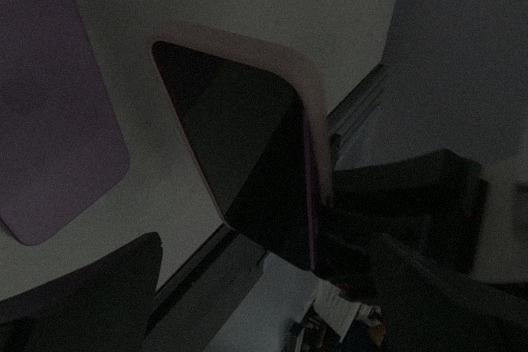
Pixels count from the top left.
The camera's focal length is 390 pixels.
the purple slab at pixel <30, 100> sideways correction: Left: 0.10 m.
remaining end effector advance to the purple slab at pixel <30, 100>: 0.05 m.
